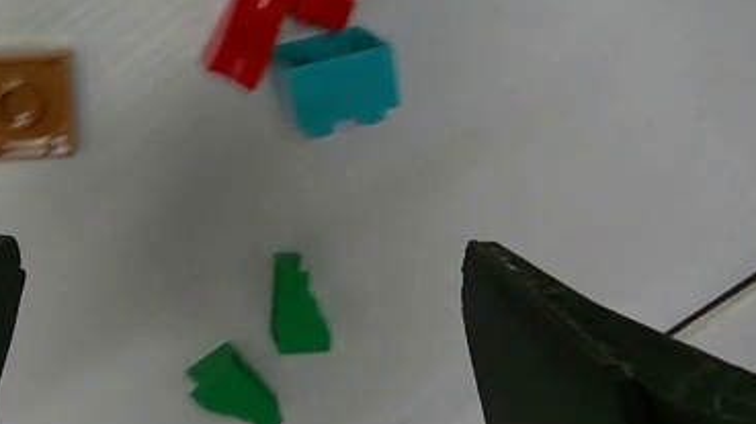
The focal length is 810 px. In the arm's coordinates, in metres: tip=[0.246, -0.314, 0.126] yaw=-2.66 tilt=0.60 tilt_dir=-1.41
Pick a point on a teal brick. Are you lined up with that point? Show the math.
Teal brick: at (341, 78)
Where the gripper would land if lowered straight down: (175, 110)
Gap right in the image ≈ 0.045 m
Gap up in the image ≈ 0.015 m
Image right, in the arm's axes = (cos(yaw), sin(yaw)) = (cos(-2.66), sin(-2.66)) = (-0.886, -0.463)
Image up, in the arm's axes = (-sin(yaw), cos(yaw)) = (0.463, -0.886)
Move = gap right × image right + gap up × image up = 0.045 × (-0.886, -0.463) + 0.015 × (0.463, -0.886) = (-0.033, -0.034) m
Target = tip + move = (0.246, -0.314) + (-0.033, -0.034) = (0.213, -0.348) m
Length of the move = √((-0.033)² + (-0.034)²) = 0.047 m
Lined up (within 0.02 m)? 0.047 ≥ 0.02, so no
